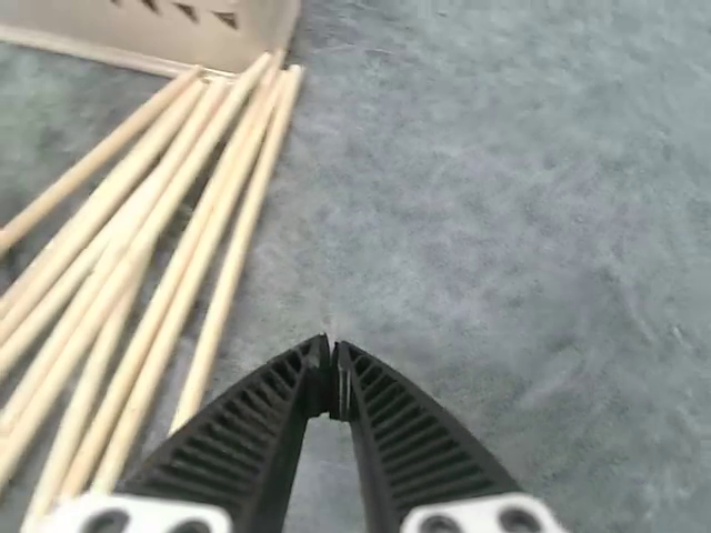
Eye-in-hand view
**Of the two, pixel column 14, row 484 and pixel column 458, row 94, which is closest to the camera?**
pixel column 14, row 484

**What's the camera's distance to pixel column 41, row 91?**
21.6 centimetres

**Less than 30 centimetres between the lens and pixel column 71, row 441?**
yes

